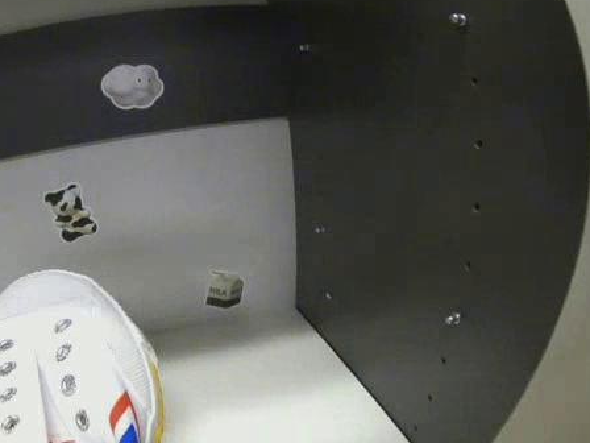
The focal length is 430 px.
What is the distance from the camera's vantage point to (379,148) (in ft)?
0.827

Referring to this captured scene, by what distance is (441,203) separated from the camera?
0.210 metres

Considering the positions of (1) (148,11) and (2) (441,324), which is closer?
(2) (441,324)

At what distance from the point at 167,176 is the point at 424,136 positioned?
220mm

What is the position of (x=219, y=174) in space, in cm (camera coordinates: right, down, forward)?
(-6.4, -4.6, 36.0)

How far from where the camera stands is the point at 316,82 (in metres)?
0.300

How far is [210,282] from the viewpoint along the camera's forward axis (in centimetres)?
39.1

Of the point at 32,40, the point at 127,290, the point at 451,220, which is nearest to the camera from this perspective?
the point at 451,220

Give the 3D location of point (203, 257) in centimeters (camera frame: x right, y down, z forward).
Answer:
(-8.4, 3.8, 37.9)

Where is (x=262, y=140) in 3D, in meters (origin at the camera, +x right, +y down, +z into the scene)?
(-0.025, -0.080, 0.368)

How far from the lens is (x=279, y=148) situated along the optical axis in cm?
37.7

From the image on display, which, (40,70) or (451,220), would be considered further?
(40,70)

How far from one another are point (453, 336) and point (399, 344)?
60mm

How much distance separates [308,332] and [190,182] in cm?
19.4

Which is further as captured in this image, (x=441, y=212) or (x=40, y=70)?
(x=40, y=70)

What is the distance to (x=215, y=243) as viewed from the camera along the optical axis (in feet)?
1.244

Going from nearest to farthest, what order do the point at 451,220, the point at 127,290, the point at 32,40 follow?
the point at 451,220 < the point at 32,40 < the point at 127,290

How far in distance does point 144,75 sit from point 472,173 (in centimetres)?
25.8

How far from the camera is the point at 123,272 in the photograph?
35.0 cm

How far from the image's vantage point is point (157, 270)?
364 millimetres

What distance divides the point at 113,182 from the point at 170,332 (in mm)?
177

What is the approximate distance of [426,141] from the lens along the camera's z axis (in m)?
0.210

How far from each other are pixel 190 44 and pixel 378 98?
6.84 inches
